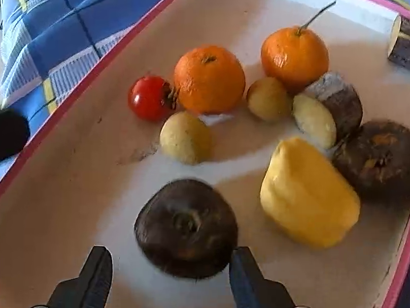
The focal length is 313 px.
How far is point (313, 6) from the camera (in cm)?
20.5
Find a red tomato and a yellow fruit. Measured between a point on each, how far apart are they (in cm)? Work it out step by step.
Red tomato: at (149, 98), depth ≈ 16.6 cm
Yellow fruit: at (309, 200), depth ≈ 11.4 cm
Difference across the image ≈ 8.3 cm
Depth difference = 16.6 - 11.4 = 5.2 cm
Total distance = √(difference across the image² + depth difference²) = √(8.3² + 5.2²) = 9.8 cm
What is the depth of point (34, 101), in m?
0.220
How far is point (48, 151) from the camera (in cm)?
17.3
